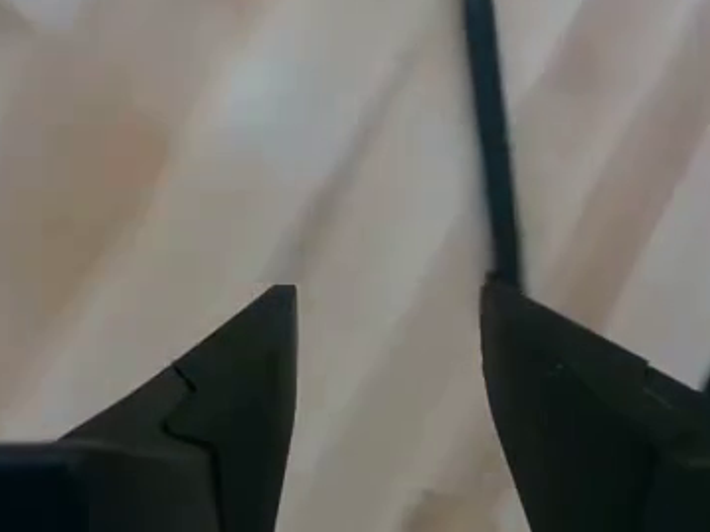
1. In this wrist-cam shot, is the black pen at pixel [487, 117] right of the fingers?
yep
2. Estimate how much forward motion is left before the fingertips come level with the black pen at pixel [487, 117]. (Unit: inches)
4.5 in
